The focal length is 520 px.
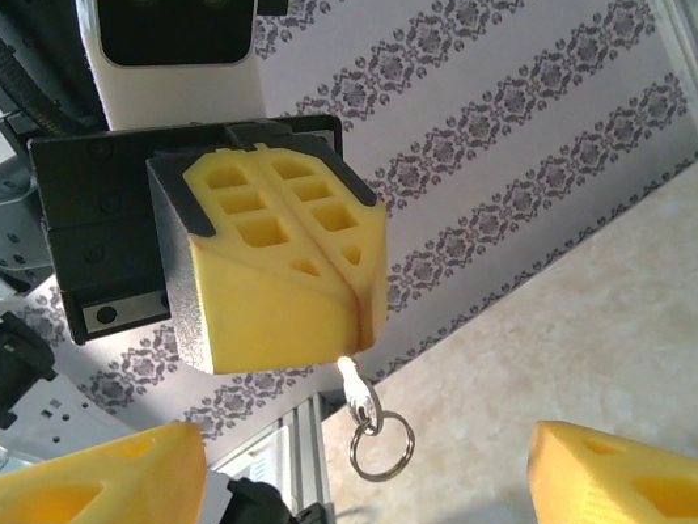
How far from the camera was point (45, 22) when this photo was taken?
18.9cm

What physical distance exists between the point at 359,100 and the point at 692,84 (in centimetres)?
48.1

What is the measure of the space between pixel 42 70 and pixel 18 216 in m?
0.07

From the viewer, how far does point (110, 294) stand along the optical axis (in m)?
0.17

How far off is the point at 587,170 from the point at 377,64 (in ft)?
1.15

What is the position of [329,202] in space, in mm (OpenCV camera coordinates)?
(-5, -15, 131)

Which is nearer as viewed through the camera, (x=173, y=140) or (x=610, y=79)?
(x=173, y=140)

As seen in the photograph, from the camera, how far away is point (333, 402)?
2.707 ft

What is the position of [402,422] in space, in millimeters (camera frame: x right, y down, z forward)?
(67, 199, 640)

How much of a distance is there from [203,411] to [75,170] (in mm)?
731

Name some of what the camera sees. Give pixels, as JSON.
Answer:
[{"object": "small silvery key", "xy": [356, 385]}, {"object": "split ring", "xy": [381, 446]}]

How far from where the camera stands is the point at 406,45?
660 millimetres

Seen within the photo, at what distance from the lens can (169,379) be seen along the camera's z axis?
0.78m

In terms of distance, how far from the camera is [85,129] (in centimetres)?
20.6

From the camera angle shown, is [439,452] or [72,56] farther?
[439,452]

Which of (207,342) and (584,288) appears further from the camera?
(584,288)

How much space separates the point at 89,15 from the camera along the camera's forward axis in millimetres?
134

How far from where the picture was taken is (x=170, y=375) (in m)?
0.78
